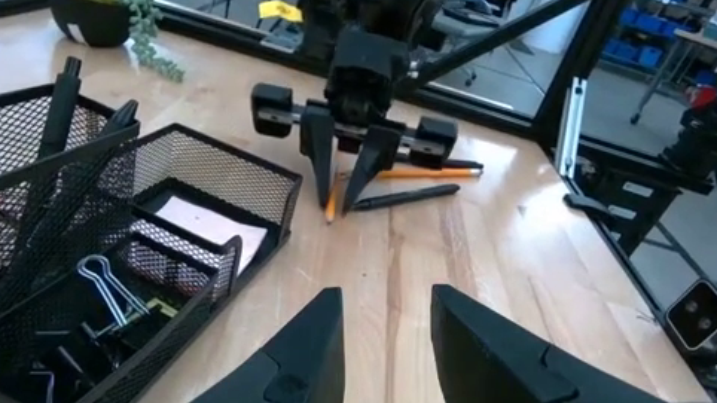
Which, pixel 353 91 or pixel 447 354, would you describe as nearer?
pixel 447 354

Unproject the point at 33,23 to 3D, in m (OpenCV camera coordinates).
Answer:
(-0.387, -0.213, 0.559)

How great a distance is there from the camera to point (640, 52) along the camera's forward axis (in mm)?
4660

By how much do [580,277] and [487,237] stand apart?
0.085 meters

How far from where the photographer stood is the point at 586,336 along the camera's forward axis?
344 mm

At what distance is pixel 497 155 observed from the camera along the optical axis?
0.629 meters

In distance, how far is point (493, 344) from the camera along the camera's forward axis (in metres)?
0.075

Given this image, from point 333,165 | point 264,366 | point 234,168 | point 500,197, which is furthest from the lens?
point 500,197

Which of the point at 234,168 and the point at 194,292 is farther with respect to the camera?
the point at 234,168

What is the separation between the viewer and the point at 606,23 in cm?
64.7

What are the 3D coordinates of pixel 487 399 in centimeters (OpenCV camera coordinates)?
(2.0, 3.0, 7.4)

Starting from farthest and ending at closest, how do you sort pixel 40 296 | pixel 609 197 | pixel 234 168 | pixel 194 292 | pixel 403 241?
pixel 609 197, pixel 403 241, pixel 234 168, pixel 194 292, pixel 40 296

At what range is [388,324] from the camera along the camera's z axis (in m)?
0.295

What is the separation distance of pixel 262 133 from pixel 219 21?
1.256 ft

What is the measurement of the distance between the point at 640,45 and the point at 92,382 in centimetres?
546.3

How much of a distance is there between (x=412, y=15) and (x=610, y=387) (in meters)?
0.396

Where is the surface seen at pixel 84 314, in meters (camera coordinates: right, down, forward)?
(-0.119, 0.049, 0.202)

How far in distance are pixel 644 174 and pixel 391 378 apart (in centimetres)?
64.6

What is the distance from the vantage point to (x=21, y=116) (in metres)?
0.205

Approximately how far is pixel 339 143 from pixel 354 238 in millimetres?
110

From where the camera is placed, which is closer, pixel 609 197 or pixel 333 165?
pixel 333 165

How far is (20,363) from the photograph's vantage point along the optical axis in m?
0.180

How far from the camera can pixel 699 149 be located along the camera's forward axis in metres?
0.724
